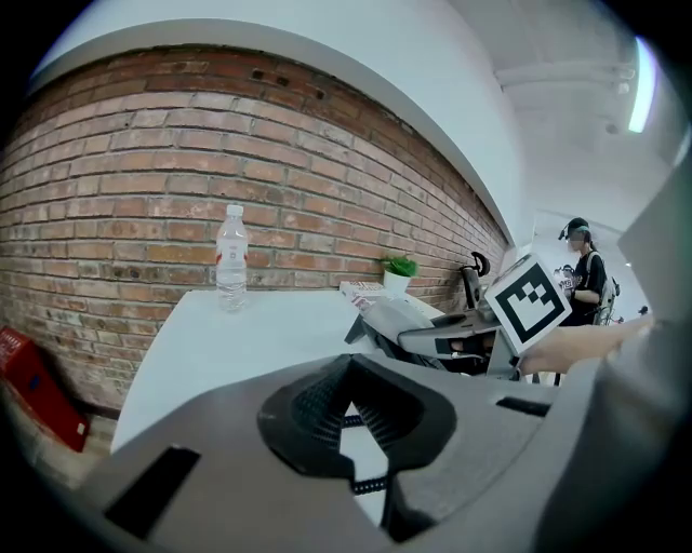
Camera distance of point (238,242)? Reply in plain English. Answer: Looking through the camera, point (238,242) is about 28.2 centimetres away.
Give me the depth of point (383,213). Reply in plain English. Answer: The distance between the lens and point (383,213) is 59.4 centimetres.
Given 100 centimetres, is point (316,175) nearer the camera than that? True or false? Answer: true
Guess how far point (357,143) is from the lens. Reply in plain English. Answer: From where the picture was taken, point (357,143) is about 45.4 centimetres away.
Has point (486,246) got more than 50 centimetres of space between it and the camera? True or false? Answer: true
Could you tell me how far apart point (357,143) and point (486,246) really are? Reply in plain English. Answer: The vector from point (357,143) to point (486,246) has a length of 160.5 centimetres.
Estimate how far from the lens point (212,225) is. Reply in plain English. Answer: Point (212,225) is at a depth of 34.0 centimetres.
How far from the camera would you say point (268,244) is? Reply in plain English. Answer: Measured from the camera, point (268,244) is 43.1 centimetres away.
